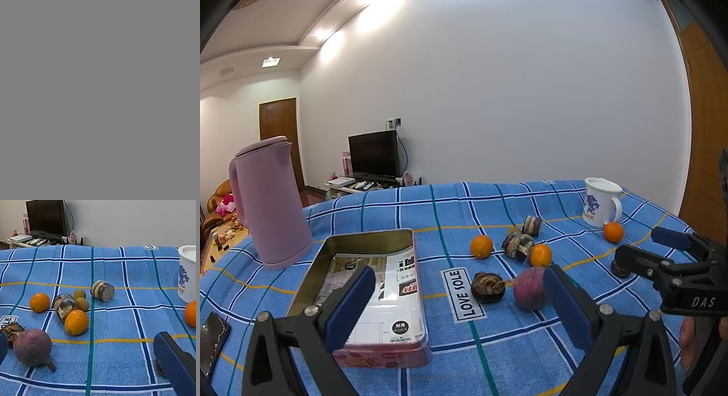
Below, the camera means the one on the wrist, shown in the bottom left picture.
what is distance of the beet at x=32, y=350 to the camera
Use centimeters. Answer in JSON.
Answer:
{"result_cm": 19.2}
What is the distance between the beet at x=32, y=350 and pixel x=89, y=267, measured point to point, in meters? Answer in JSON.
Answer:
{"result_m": 0.264}
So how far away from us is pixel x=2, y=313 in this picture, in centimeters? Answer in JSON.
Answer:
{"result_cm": 30.7}
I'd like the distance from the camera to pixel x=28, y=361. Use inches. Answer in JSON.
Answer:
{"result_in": 7.7}
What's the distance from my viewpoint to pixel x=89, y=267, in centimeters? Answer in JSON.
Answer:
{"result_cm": 41.2}
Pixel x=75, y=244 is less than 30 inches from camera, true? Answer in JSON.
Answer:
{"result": false}
